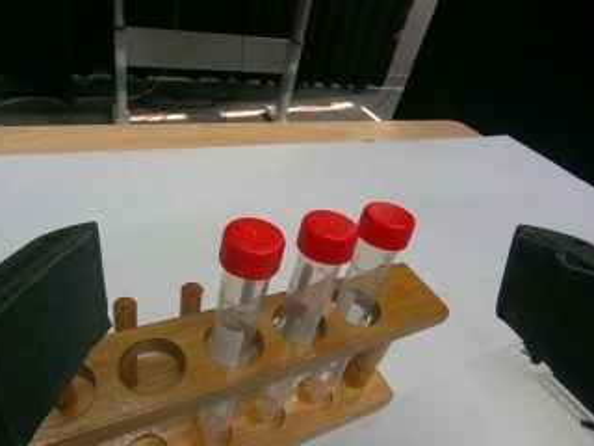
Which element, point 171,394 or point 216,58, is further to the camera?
point 216,58

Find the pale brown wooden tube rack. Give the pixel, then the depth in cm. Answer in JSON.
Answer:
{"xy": [242, 370], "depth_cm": 14.4}

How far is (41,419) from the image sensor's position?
0.205 ft

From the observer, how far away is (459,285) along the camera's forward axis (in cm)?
35.0

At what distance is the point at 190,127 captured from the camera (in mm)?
505

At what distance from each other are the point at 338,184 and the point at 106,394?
1.121 ft

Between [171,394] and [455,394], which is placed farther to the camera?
[455,394]

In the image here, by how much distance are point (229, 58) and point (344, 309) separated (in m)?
1.727

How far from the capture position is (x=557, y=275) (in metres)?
0.074

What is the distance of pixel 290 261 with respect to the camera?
0.323 meters

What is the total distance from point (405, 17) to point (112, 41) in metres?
1.691

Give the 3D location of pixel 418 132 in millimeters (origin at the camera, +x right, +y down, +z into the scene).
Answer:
(192, -144, 661)

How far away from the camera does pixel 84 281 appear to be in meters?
0.077

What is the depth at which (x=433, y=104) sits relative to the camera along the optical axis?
158.4cm

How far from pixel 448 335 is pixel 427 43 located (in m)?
1.447

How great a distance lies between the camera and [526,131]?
4.188 feet

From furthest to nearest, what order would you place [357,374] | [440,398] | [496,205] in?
1. [496,205]
2. [440,398]
3. [357,374]

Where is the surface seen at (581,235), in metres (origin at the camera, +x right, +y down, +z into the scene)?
(0.314, 0.013, 0.471)
